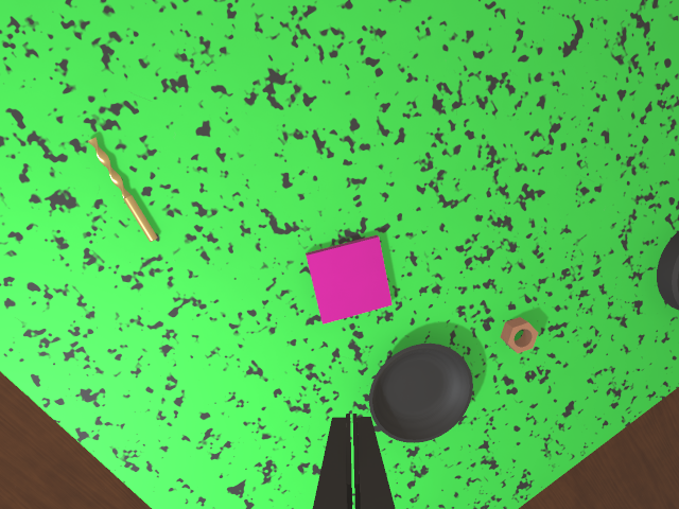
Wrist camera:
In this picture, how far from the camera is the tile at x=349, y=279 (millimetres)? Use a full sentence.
The distance between the lens and the tile at x=349, y=279 is 395 millimetres.
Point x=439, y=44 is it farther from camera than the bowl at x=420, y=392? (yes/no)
No.
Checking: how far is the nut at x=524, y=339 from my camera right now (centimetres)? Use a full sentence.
Looking through the camera, the nut at x=524, y=339 is about 44.2 centimetres away.
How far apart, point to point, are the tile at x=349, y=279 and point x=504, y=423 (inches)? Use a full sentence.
The straight-line distance between the tile at x=349, y=279 and point x=504, y=423 is 8.5 inches.
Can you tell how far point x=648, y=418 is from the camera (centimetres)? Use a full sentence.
Relative to the camera, point x=648, y=418 sits at a depth of 175.6 centimetres.
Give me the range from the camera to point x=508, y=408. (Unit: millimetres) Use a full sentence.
The distance from the camera to point x=508, y=408 is 464 millimetres.
